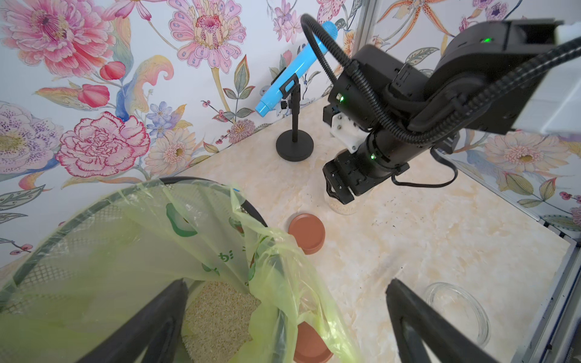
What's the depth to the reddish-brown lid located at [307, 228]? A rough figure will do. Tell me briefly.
Its depth is about 0.45 m.

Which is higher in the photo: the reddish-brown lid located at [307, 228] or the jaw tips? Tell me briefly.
The reddish-brown lid located at [307, 228] is higher in the photo.

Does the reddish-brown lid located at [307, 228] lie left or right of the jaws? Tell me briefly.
Hmm, right.

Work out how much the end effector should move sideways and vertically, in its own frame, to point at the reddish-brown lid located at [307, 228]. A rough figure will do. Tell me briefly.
You'd move 0.04 m right and 0.21 m down.

